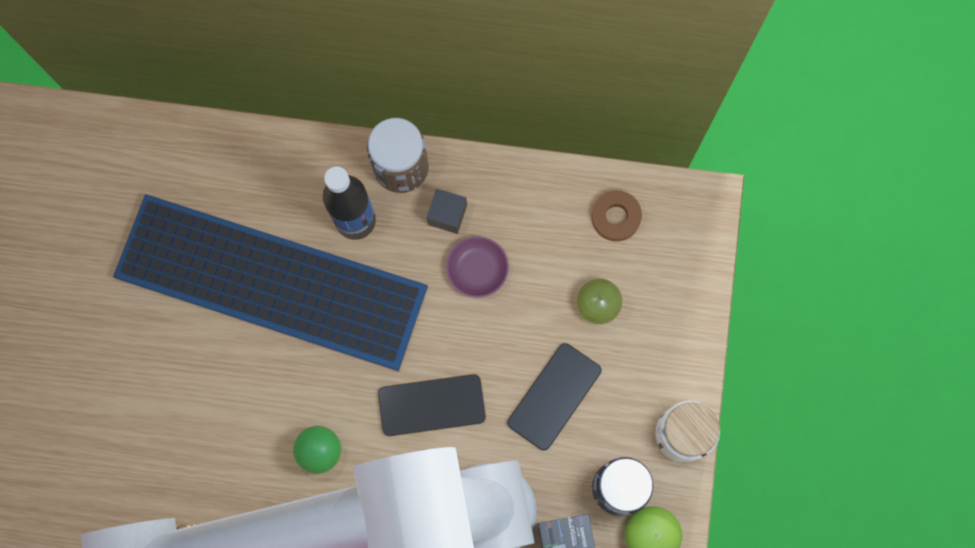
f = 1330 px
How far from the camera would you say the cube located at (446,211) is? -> From where the picture was taken, the cube located at (446,211) is about 188 cm away.
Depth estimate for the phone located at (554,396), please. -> The phone located at (554,396) appears at a camera distance of 187 cm.
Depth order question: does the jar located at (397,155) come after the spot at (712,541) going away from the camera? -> No.
